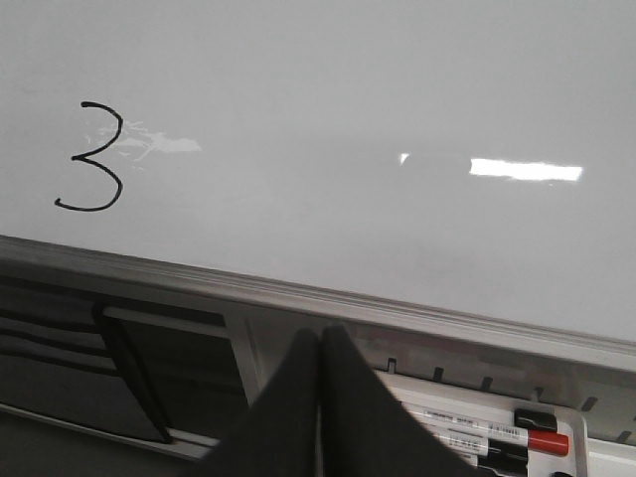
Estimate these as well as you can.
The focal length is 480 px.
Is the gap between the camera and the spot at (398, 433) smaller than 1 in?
No
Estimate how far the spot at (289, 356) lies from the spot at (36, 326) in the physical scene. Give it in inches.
20.4 in
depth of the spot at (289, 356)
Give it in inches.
3.8 in
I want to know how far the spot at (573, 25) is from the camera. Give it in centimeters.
26.8 cm
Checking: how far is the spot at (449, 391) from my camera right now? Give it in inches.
16.6 in
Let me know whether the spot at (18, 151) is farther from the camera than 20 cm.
Yes
